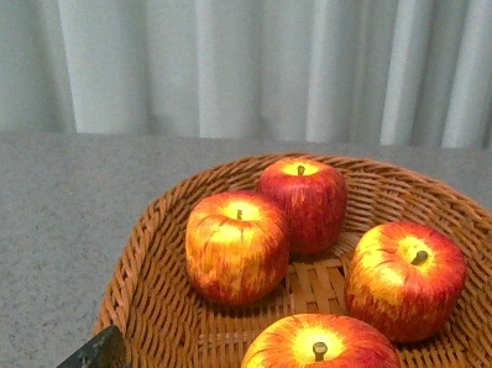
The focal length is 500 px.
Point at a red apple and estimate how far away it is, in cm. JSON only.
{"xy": [236, 229], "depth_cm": 29.4}
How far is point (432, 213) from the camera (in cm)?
37.2
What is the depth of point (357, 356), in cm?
20.5
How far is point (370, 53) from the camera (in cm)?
63.5
